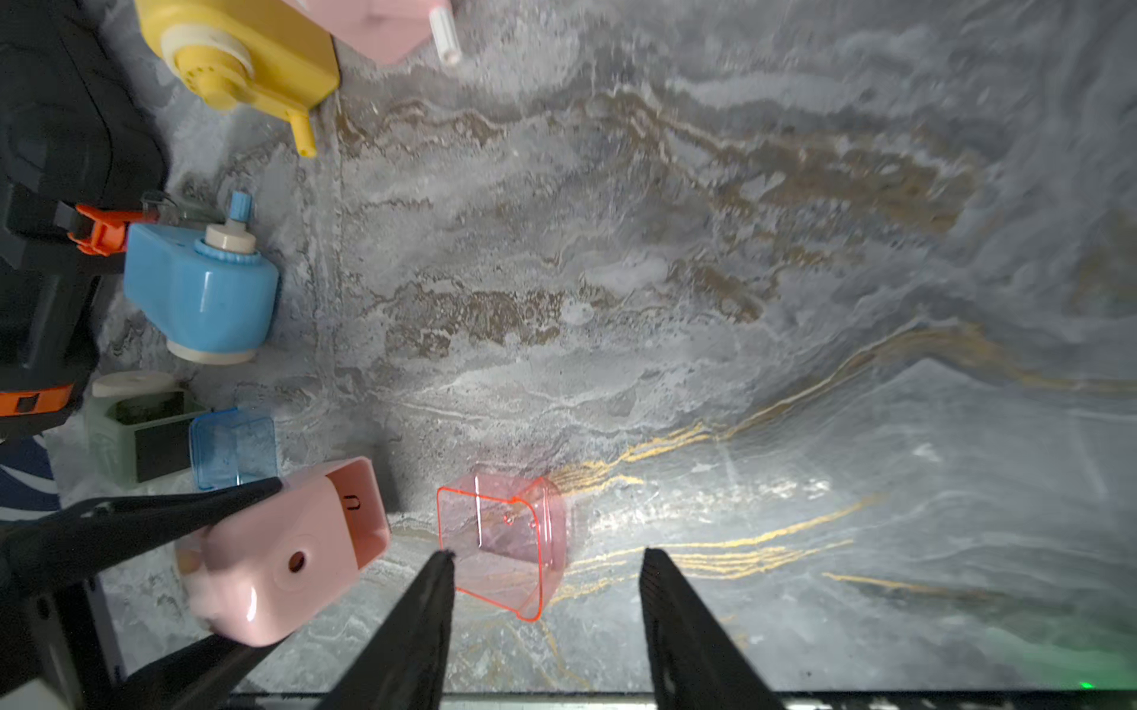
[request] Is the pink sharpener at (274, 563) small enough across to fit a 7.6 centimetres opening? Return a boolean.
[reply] True
